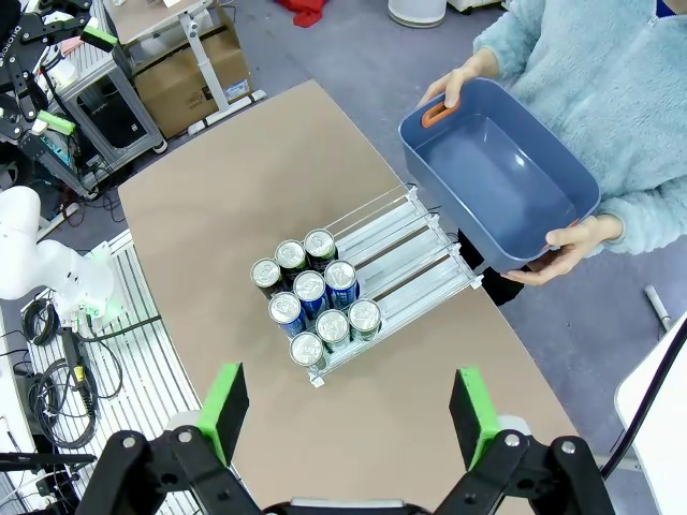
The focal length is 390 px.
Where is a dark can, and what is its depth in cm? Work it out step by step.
Pixel: (308, 284)
Edge pixels: (300, 301), (324, 287)
Span in pixels = √((324 − 300)² + (301 − 287)²) = 28 px
True span ≈ 4.4 cm
Depth = focal length × true span / span in pixels = 390 × 4.4 / 28 = 61.3 cm
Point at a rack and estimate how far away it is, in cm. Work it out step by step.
Pixel: (411, 267)
Edge pixels: (330, 224), (396, 330)
Span in pixels = √((396 − 330)² + (330 − 224)²) = 125 px
True span ≈ 25.9 cm
Depth = focal length × true span / span in pixels = 390 × 25.9 / 125 = 80.8 cm
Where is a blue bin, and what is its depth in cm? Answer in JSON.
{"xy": [501, 176], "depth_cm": 58.2}
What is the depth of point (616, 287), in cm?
161.2
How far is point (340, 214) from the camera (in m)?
0.81
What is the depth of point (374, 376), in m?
0.70
